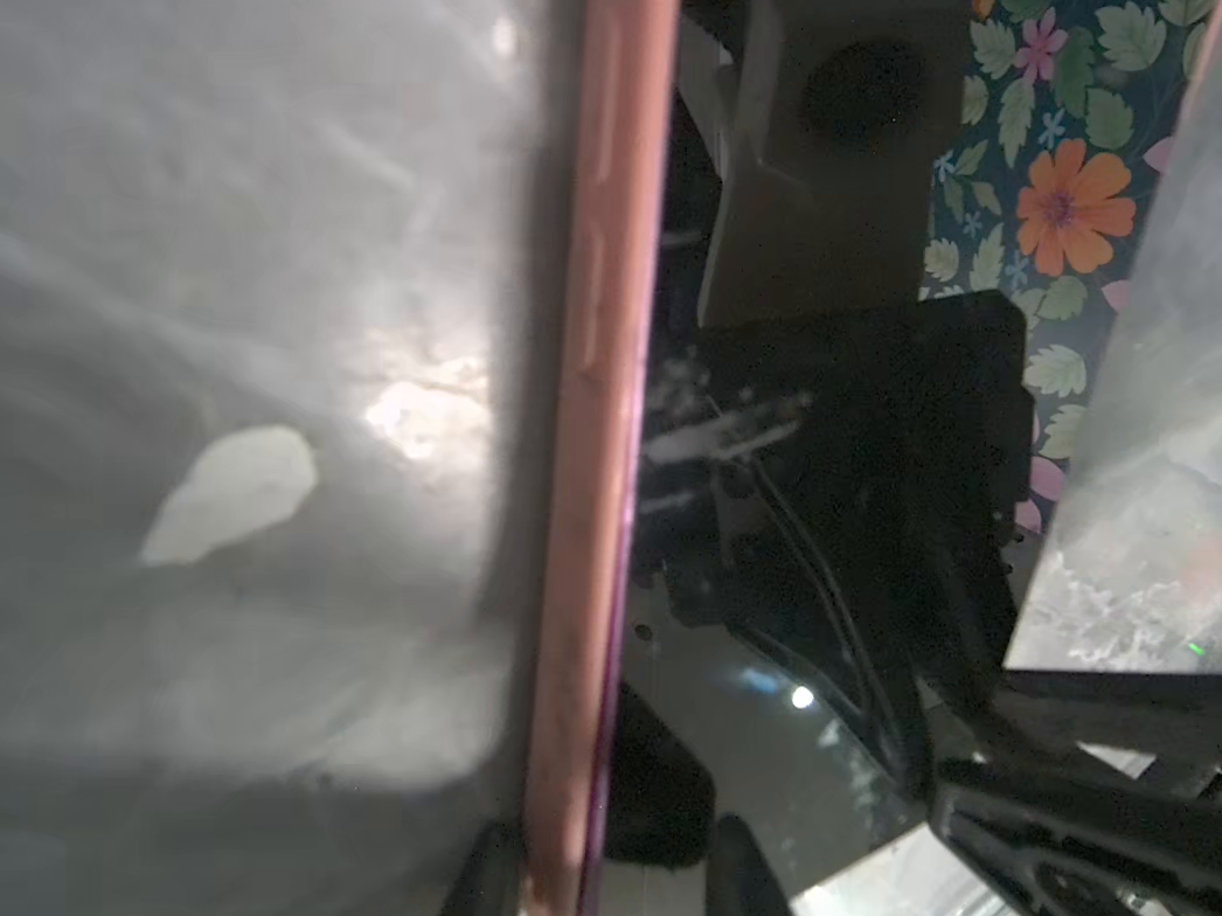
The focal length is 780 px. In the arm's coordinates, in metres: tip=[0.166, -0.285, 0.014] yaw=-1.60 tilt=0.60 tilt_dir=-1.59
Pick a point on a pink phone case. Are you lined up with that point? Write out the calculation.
Pink phone case: pixel (612, 192)
Spot straight below the gripper: (610, 868)
Error right in the picture ≈ 0.002 m
Error up in the picture ≈ 0.074 m
Picture right, in the arm's axes = (cos(yaw), sin(yaw)) = (cos(-1.60), sin(-1.60)) = (-0.029, -1.000)
Picture up, in the arm's axes = (-sin(yaw), cos(yaw)) = (1.000, -0.029)
Move = error right × picture right + error up × picture up = 0.002 × (-0.029, -1.000) + 0.074 × (1.000, -0.029) = (0.074, -0.004) m
Goal = tip + move = (0.166, -0.285) + (0.074, -0.004) = (0.240, -0.289) m
Length of the move = √(0.074² + (-0.004)²) = 0.074 m
Lined up (within 0.02 m)? 0.074 ≥ 0.02, so no
